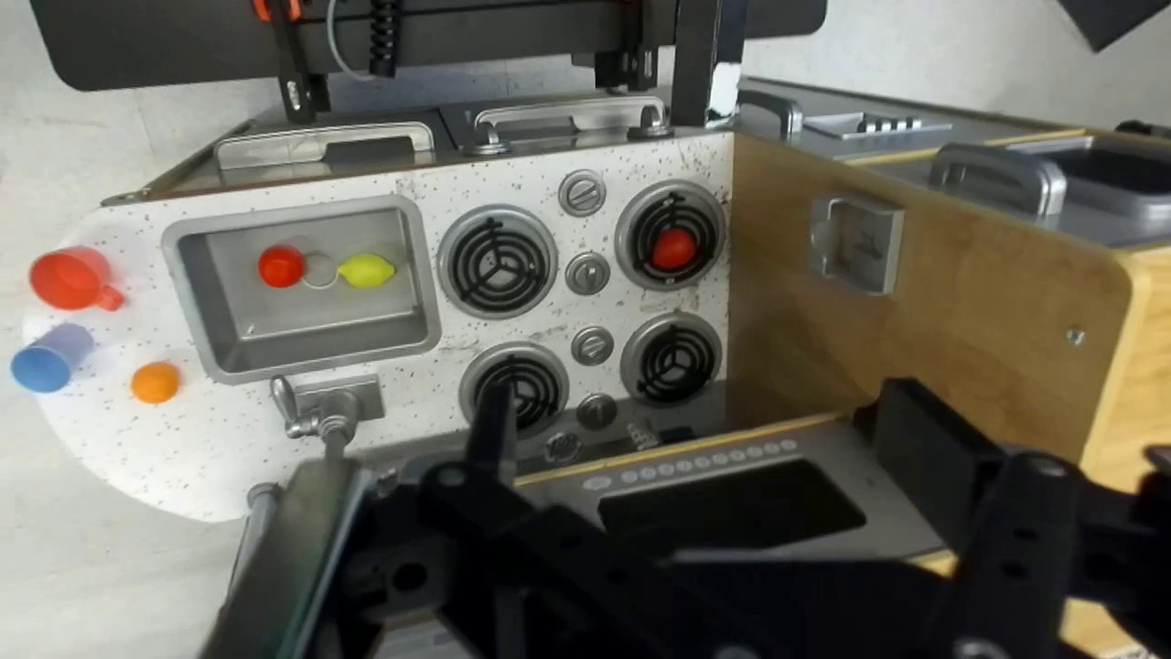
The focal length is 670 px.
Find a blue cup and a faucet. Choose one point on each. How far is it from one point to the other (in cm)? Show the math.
Blue cup: pixel (47, 362), depth: about 62.7 cm
Faucet: pixel (327, 422), depth: about 68.7 cm
Difference across the image: about 24.7 cm
Depth difference = 68.7 - 62.7 = 6.0 cm
Straight-line distance = sqrt(difference across the image^2 + depth difference^2) = sqrt(24.7^2 + 6.0^2) = 25.4 cm
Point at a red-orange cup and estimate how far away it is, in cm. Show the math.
Location: (70, 271)
Edge pixels: (76, 310), (77, 246)
Apparent size = sqrt((77 - 76)^2 + (310 - 246)^2) = 64 px
Physical size: about 6.0 cm
Distance from the camera = focal length * physical size / apparent size = 670 * 6.0 / 64 = 62.8 cm
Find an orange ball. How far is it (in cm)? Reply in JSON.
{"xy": [156, 378], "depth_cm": 68.0}
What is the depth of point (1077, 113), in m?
1.536
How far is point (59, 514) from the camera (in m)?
1.314
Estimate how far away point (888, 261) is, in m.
0.517
